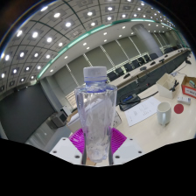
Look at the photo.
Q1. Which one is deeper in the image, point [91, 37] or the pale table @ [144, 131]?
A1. point [91, 37]

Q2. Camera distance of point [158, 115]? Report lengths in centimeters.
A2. 27.7

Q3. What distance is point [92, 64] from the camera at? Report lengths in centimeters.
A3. 487.1

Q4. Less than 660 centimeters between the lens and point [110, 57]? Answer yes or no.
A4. Yes.

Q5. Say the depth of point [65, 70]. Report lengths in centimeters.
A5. 479.5

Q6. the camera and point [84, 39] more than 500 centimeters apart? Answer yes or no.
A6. No.

